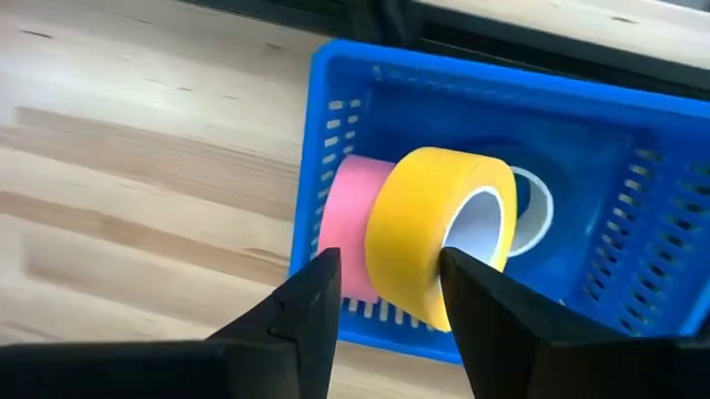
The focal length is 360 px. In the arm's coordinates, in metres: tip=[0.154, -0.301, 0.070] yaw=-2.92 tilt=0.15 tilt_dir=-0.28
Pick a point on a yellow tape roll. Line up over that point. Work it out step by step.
Yellow tape roll: pixel (445, 204)
Going straight down, the gripper lands at: (396, 260)
Offset right in the picture ≈ 0.013 m
Offset up in the picture ≈ 0.018 m
Picture right, in the arm's axes = (cos(yaw), sin(yaw)) = (cos(-2.92), sin(-2.92)) = (-0.976, -0.220)
Picture up, in the arm's axes = (-sin(yaw), cos(yaw)) = (0.220, -0.976)
Move = offset right · picture right + offset up · picture up = 0.013 · (-0.976, -0.220) + 0.018 · (0.220, -0.976) = (-0.009, -0.020) m
Target = tip + move = (0.154, -0.301) + (-0.009, -0.020) = (0.145, -0.321) m
Length of the move = √((-0.009)² + (-0.020)²) = 0.022 m
Lined up before the move (within 0.02 m)? 0.022 ≥ 0.02, so no
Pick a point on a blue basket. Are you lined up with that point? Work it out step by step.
Blue basket: pixel (612, 142)
Going straight down, the gripper lands at: (396, 260)
Offset right in the picture ≈ 0.094 m
Offset up in the picture ≈ 0.028 m
Picture right, in the arm's axes = (cos(yaw), sin(yaw)) = (cos(-2.92), sin(-2.92)) = (-0.976, -0.220)
Picture up, in the arm's axes = (-sin(yaw), cos(yaw)) = (0.220, -0.976)
Move = offset right · picture right + offset up · picture up = 0.094 · (-0.976, -0.220) + 0.028 · (0.220, -0.976) = (-0.086, -0.048) m
Target = tip + move = (0.154, -0.301) + (-0.086, -0.048) = (0.068, -0.349) m
Length of the move = √((-0.086)² + (-0.048)²) = 0.098 m
Lined up (within 0.02 m)? 0.098 ≥ 0.02, so no
